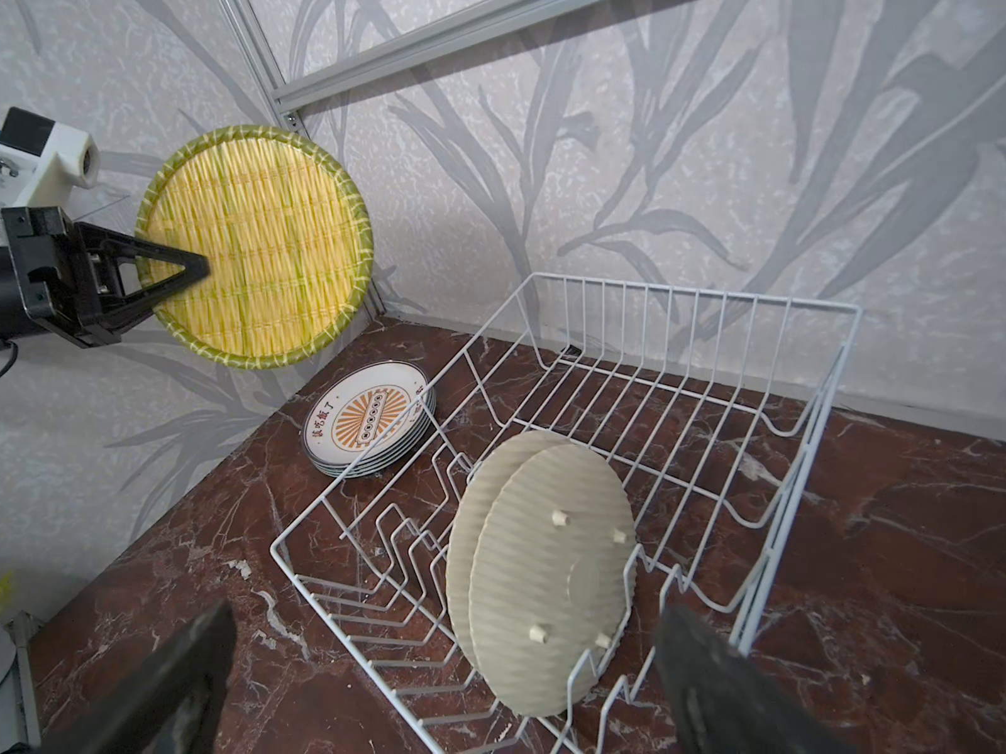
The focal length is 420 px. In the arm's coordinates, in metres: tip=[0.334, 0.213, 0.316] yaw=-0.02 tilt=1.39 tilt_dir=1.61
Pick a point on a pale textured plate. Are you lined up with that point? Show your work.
Pale textured plate: at (548, 585)
Going straight down, the gripper lands: below the picture
Offset right in the picture ≈ 0.011 m
Offset up in the picture ≈ 0.104 m
Picture right, in the arm's axes = (cos(yaw), sin(yaw)) = (cos(-0.02), sin(-0.02)) = (1.000, -0.020)
Picture up, in the arm's axes = (-sin(yaw), cos(yaw)) = (0.020, 1.000)
Move = offset right × picture right + offset up × picture up = 0.011 × (1.000, -0.020) + 0.104 × (0.020, 1.000) = (0.013, 0.104) m
Goal = tip + move = (0.334, 0.213) + (0.013, 0.104) = (0.347, 0.317) m
Length of the move = √(0.013² + 0.104²) = 0.105 m
Lined up (within 0.02 m)? 0.105 ≥ 0.02, so no
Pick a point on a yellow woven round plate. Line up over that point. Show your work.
Yellow woven round plate: at (250, 200)
Going straight down, the gripper lands: below the picture
Offset right in the picture ≈ -0.150 m
Offset up in the picture ≈ 0.308 m
Picture right, in the arm's axes = (cos(yaw), sin(yaw)) = (cos(-0.02), sin(-0.02)) = (1.000, -0.020)
Picture up, in the arm's axes = (-sin(yaw), cos(yaw)) = (0.020, 1.000)
Move = offset right × picture right + offset up × picture up = -0.150 × (1.000, -0.020) + 0.308 × (0.020, 1.000) = (-0.144, 0.311) m
Goal = tip + move = (0.334, 0.213) + (-0.144, 0.311) = (0.190, 0.524) m
Length of the move = √((-0.144)² + 0.311²) = 0.343 m
Lined up to begin with (within 0.02 m)? 0.343 ≥ 0.02, so no
